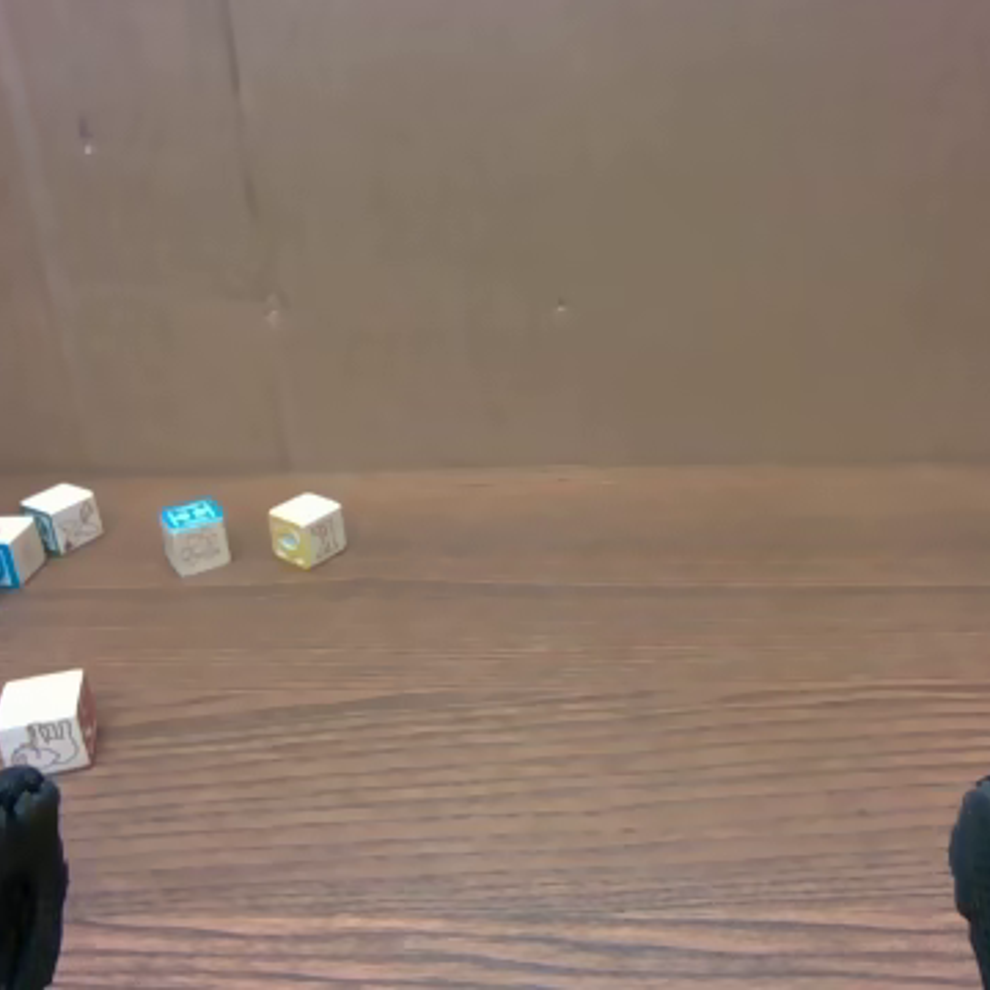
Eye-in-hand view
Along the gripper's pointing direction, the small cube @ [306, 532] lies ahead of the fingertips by 374 mm.
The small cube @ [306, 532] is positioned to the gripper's left.
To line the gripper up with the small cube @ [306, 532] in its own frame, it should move 127 mm left and 158 mm down.
